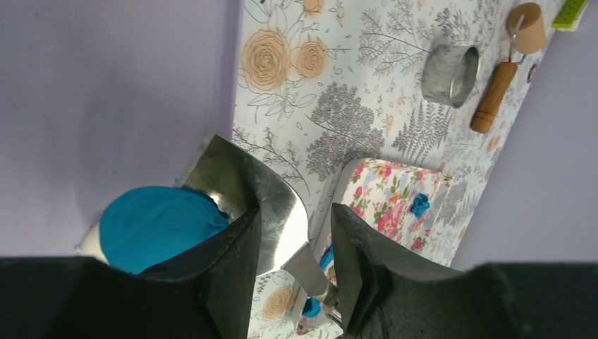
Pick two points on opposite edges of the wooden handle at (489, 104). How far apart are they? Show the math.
Real span ≈ 11.6 cm
Edge pixels: (478, 131), (509, 62)
Apparent span = √((509 - 478)² + (131 - 62)²) = 76 px
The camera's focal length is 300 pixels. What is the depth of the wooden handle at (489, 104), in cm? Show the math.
Distance = focal length × real span / apparent span = 300 × 11.6 / 76 = 45.8 cm
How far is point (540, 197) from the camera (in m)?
0.683
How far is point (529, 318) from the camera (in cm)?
3.0
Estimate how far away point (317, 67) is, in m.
0.234
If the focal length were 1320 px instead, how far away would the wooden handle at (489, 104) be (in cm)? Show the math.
Distance = focal length × real span / apparent span = 1320 × 11.6 / 76 = 201.5 cm
